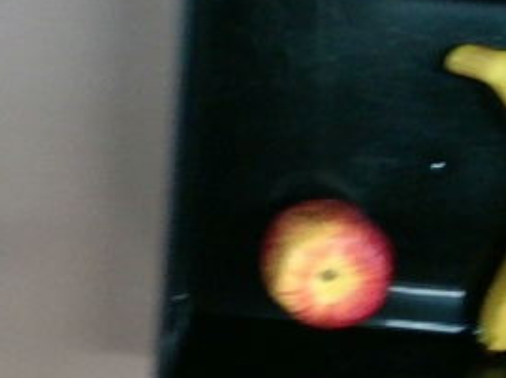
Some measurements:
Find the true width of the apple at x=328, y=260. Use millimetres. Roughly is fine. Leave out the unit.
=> 75
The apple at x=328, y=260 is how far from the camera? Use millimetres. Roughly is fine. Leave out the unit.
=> 407
